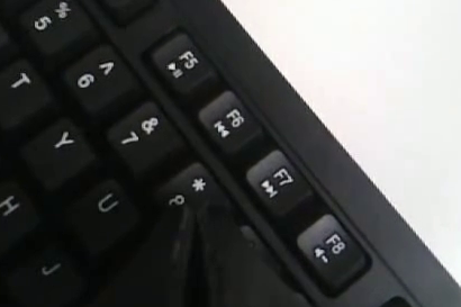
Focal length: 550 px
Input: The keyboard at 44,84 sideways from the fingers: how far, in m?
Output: left: 0.037
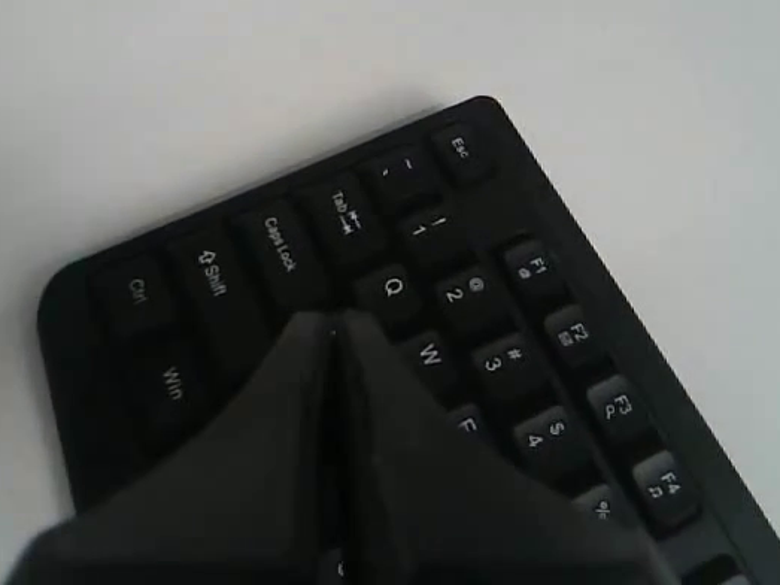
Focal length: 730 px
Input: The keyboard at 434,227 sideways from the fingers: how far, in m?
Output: right: 0.029
